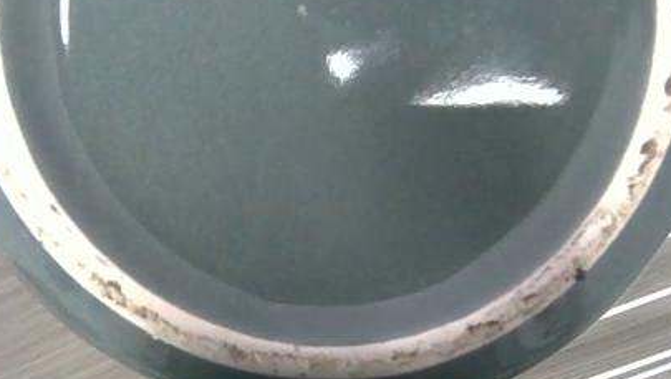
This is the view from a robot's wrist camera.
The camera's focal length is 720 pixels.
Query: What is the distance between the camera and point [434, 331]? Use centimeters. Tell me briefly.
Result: Point [434, 331] sits 8.7 centimeters from the camera.
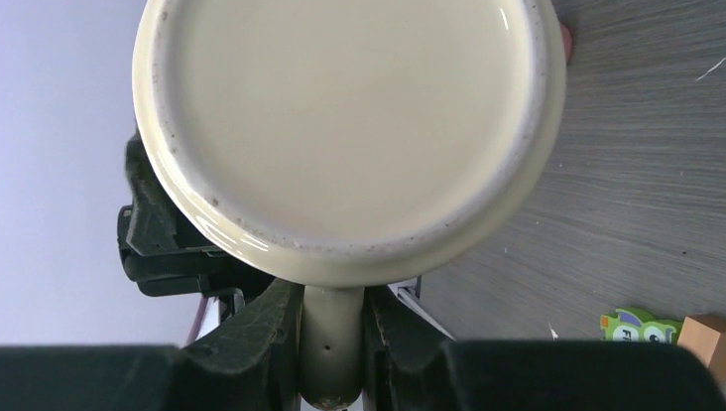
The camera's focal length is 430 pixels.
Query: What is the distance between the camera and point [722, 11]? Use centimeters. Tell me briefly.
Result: Point [722, 11] sits 33.3 centimeters from the camera.
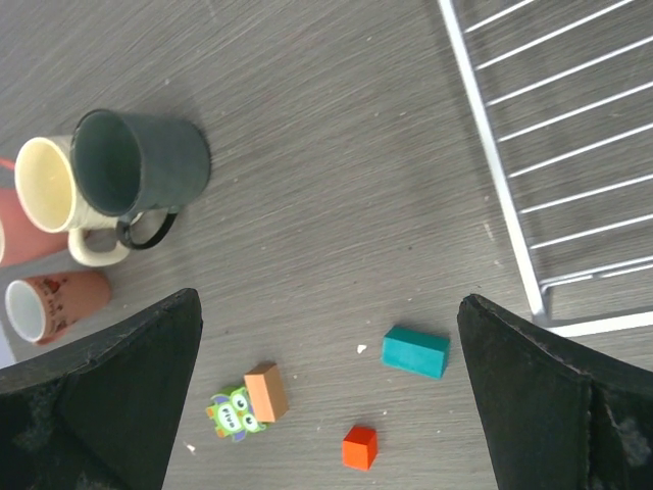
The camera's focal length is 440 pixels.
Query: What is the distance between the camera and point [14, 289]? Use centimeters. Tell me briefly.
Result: Point [14, 289] sits 47.7 centimeters from the camera.
